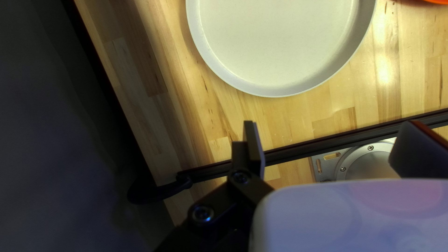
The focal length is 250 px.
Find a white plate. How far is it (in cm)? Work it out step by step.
Location: (276, 45)
Opposite edges: (197, 48), (357, 48)
Apparent span = 357 - 197 = 160 px
Physical span: about 22.5 cm
Depth = focal length * physical span / apparent span = 250 * 22.5 / 160 = 35.2 cm
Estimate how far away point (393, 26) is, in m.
0.351
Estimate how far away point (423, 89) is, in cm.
38.1
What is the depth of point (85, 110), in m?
0.447
